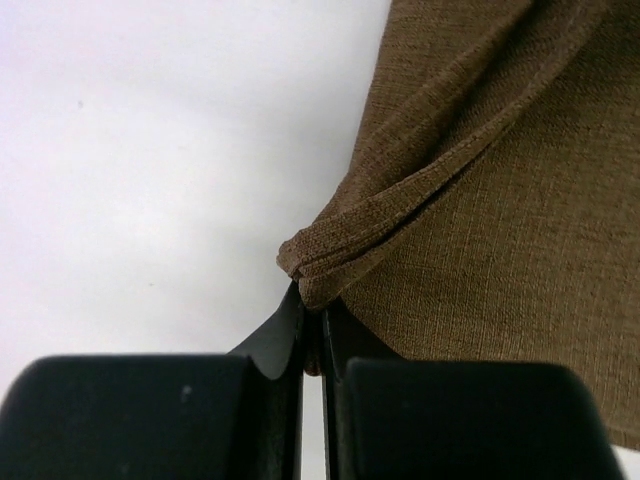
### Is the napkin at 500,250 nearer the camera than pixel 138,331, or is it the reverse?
The napkin at 500,250.

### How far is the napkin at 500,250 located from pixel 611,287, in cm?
4.1 cm.

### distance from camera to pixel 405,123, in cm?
14.5 cm.

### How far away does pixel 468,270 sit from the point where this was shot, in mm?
154 mm.

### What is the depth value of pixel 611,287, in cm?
14.3 cm.

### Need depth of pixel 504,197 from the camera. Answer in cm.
14.9 cm.

